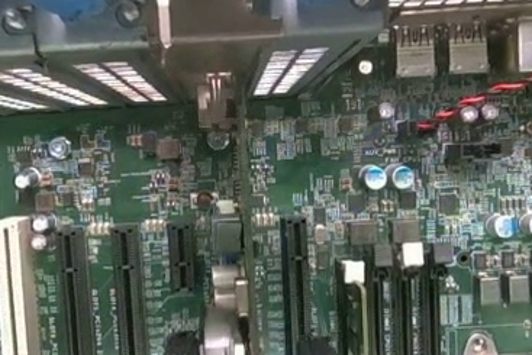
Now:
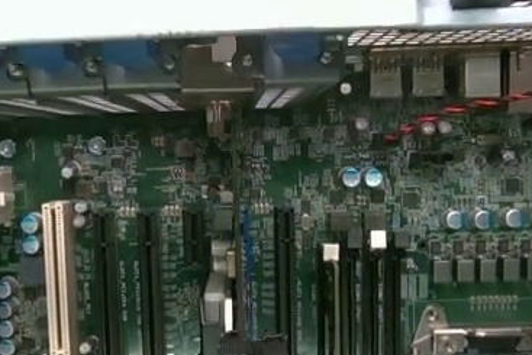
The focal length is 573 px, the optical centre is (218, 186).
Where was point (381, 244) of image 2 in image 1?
[417, 259]
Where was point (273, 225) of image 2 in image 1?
[280, 239]
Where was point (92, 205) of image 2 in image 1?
[55, 221]
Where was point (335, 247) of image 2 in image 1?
[359, 265]
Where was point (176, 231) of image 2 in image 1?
[160, 250]
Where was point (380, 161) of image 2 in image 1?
[409, 157]
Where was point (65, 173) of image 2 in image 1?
[20, 182]
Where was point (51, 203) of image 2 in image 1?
[3, 221]
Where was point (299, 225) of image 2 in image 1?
[312, 238]
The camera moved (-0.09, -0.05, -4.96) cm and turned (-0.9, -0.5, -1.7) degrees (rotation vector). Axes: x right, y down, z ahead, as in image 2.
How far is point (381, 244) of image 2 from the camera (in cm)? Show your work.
Match in image 1: (417, 259)
Lens distortion: small
Corrected for the turn = (417, 259) rotated by (0.9, 0.5, 1.7) degrees = (420, 256)
Shift in x = 420 - 381 = 39 px
Pixels from centre = 420 - 218 = 202 px
Depth = (focal length * move right - pixels from centre * move ahead) / shift = (573 * (-0.09) - 202 * (-4.96)) / 39 = (-51.57 - (-1001.92)) / 39 = 950.35 / 39 = 24.4 cm
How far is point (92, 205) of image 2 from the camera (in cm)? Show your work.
Match in image 1: (55, 221)
Lens distortion: small
Corrected for the turn = (55, 221) rotated by (0.9, 0.5, 1.7) degrees = (60, 207)
Shift in x = 60 - 92 = -32 px
Pixels from centre = 60 - 218 = -158 px
Depth = (focal length * move right - pixels from centre * move ahead) / shift = (573 * (-0.09) - (-158) * (-4.96)) / (-32) = (-51.57 - 783.68) / (-32) = -835.25 / (-32) = 26.1 cm
